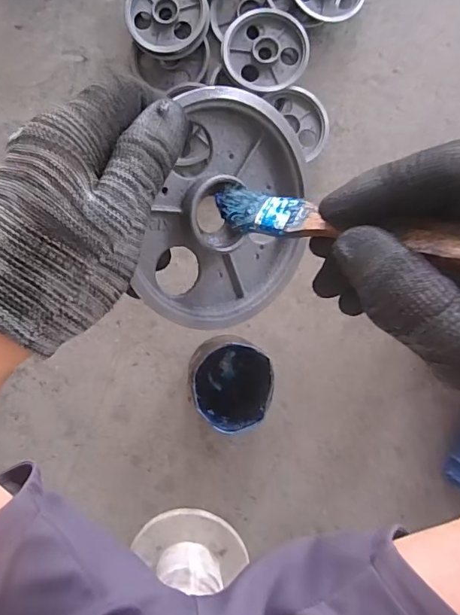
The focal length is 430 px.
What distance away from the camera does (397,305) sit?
0.527ft

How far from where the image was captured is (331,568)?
447 mm

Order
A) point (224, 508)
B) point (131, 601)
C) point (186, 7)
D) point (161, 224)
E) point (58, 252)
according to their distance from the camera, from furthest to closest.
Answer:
point (224, 508) > point (186, 7) > point (131, 601) > point (161, 224) > point (58, 252)

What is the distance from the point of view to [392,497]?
0.775 metres

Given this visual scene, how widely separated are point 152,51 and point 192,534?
784 mm

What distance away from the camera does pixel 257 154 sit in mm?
245

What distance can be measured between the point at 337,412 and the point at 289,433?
8.4 centimetres

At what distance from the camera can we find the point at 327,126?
70.0cm

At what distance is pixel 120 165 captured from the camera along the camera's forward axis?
0.553 ft

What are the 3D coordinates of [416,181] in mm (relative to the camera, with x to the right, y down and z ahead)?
(63, -45, 165)

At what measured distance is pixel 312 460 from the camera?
75.6 cm

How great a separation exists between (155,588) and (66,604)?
0.346 ft

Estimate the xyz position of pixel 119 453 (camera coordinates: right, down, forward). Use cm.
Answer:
(-19.7, 24.7, 72.1)

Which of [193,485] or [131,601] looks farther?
[193,485]

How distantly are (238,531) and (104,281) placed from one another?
2.294ft

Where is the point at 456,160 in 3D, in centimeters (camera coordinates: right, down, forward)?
(7.4, -5.0, 16.0)

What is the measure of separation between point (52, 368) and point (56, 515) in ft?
1.133

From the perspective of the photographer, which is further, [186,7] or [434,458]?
[434,458]

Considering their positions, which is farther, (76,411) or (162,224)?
(76,411)

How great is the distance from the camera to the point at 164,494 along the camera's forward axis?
731 millimetres

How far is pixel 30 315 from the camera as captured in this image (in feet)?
0.518

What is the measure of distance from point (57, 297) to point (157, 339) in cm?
55.6

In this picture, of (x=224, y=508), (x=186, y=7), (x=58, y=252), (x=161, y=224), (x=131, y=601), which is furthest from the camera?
(x=224, y=508)
